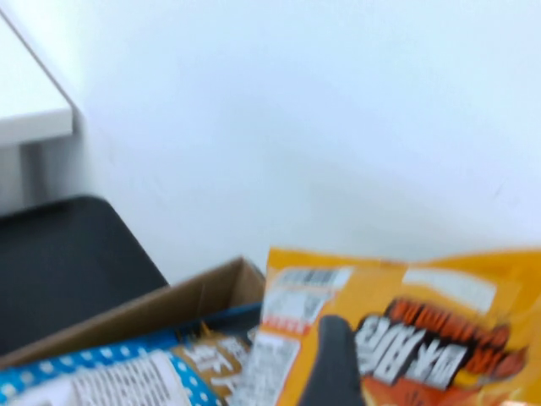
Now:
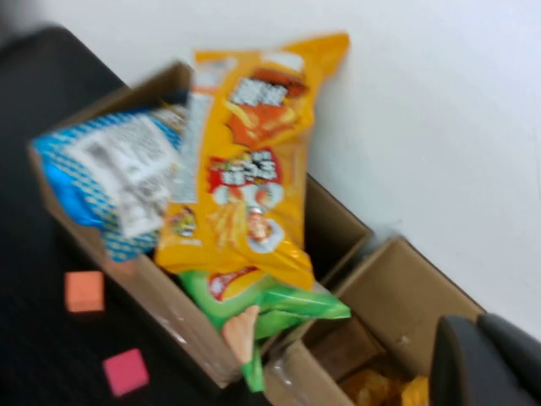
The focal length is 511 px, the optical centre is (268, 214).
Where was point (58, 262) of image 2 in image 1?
out of view
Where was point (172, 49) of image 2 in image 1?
[236, 240]
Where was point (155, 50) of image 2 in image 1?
[211, 239]
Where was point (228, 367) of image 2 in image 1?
out of view
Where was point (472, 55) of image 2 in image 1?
out of view
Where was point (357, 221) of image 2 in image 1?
out of view
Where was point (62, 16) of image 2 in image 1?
[108, 188]
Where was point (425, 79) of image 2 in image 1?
out of view
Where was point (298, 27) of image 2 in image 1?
[471, 226]
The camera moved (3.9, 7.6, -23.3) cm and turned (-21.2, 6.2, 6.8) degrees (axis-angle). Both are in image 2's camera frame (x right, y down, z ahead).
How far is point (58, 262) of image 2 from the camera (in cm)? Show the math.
Same point in image 1: out of view, so can't triangulate
Estimated depth: about 62.2 cm
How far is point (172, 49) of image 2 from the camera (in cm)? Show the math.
Same point in image 1: (236, 240)
Lens distortion: small
Without the rotation = (236, 240) rotated by (21.2, -6.2, -6.8) degrees = (168, 52)
Parallax in x = 168 - 172 = -4 px, too small to triangulate
Estimated depth: about 63.7 cm
